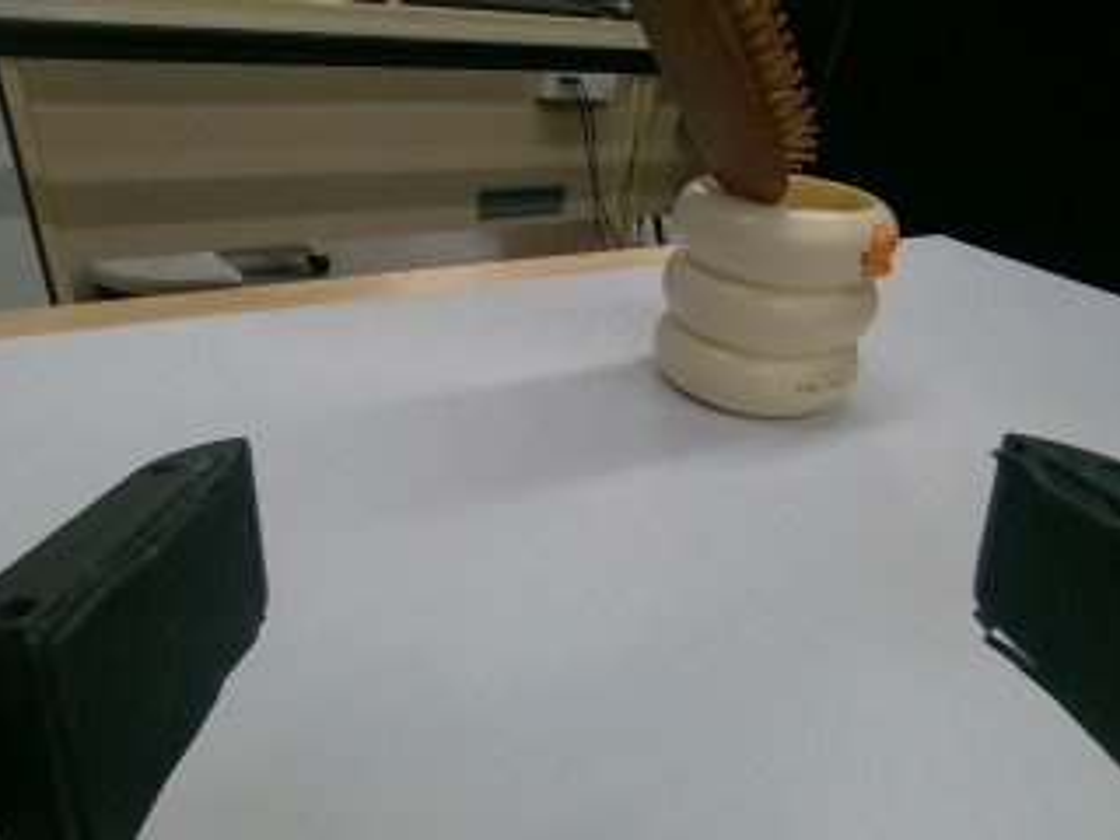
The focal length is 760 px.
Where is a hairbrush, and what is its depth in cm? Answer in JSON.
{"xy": [719, 40], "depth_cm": 27.6}
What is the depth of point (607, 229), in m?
1.807
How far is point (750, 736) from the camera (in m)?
0.204
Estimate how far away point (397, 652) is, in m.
0.220
